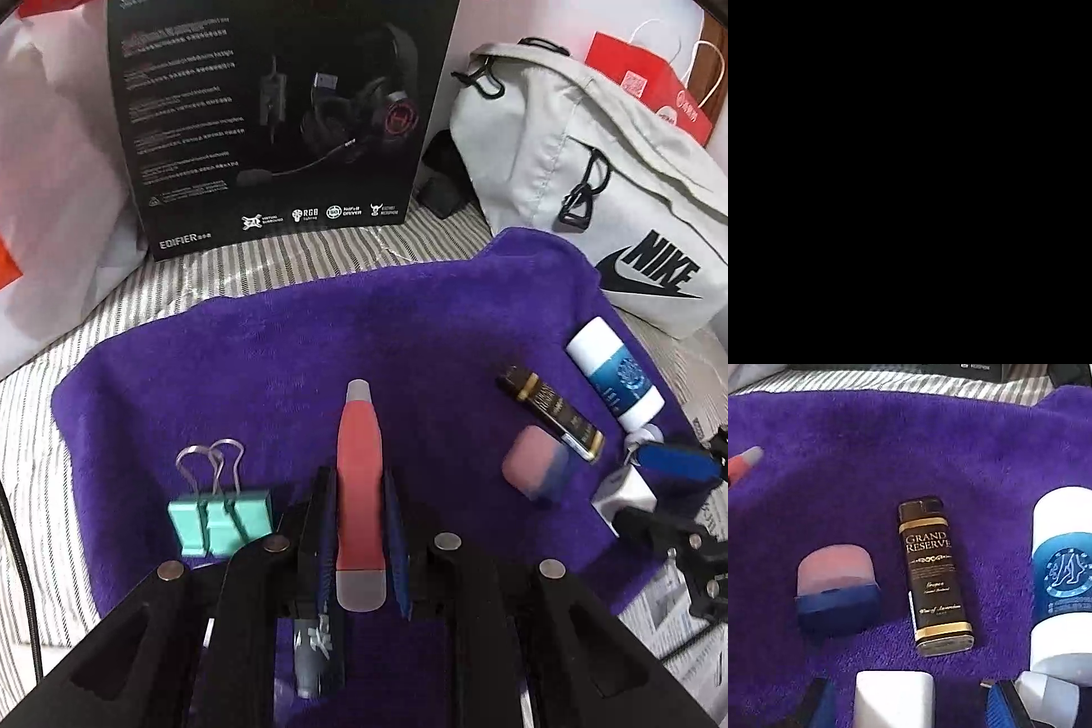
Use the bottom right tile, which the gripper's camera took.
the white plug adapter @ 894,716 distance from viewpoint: 11 centimetres.
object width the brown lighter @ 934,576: 2 centimetres.
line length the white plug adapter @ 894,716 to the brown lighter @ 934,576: 7 centimetres.
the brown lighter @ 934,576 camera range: 16 centimetres.
